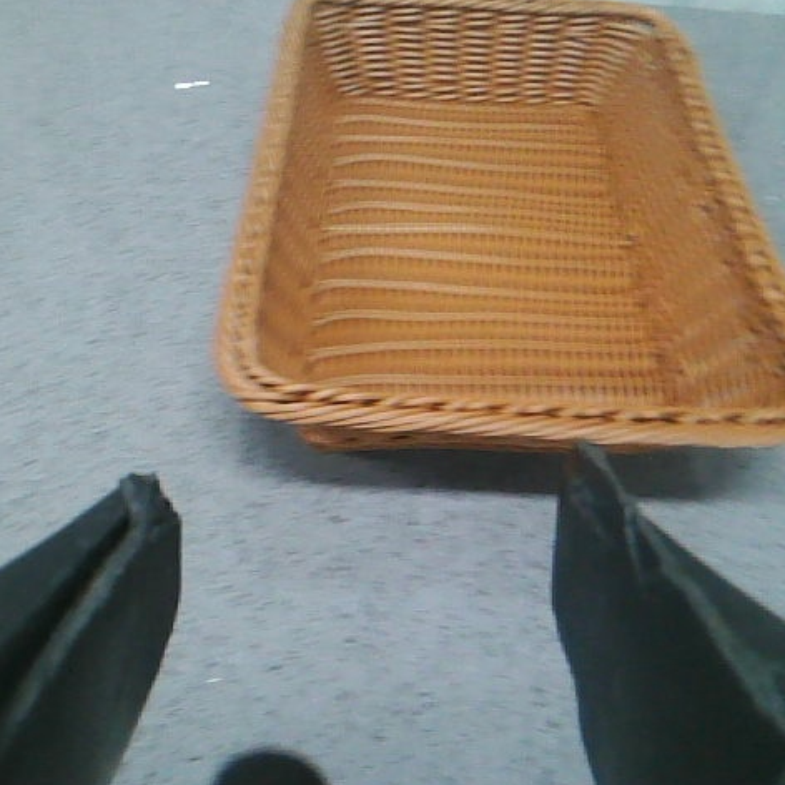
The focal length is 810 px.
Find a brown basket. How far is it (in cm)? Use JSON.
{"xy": [503, 246], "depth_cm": 44.2}
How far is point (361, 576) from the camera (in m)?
0.324
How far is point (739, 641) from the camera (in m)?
0.074
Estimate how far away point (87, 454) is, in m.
0.352
